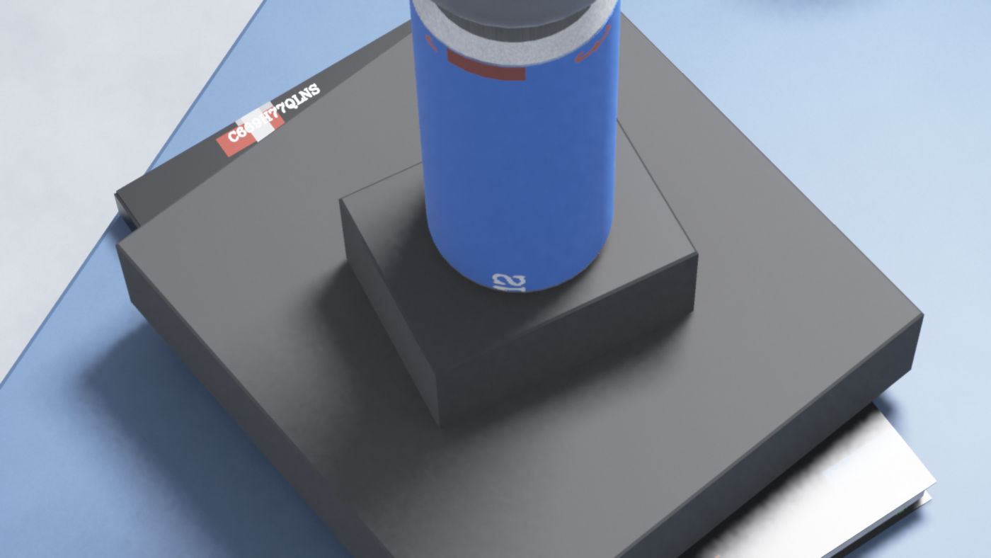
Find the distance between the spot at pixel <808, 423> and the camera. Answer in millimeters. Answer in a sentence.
The picture puts the spot at pixel <808, 423> at a depth of 926 mm.
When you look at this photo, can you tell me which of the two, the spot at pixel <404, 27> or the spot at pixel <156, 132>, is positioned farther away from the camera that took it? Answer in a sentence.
Looking at the spot at pixel <404, 27> and the spot at pixel <156, 132>, the one further back is the spot at pixel <156, 132>.
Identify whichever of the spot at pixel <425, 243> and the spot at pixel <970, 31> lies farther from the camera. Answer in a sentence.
Given the spot at pixel <425, 243> and the spot at pixel <970, 31>, the farther one from the lens is the spot at pixel <970, 31>.
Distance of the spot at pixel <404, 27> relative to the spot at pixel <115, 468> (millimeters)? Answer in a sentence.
From the spot at pixel <115, 468> to the spot at pixel <404, 27> it is 172 mm.
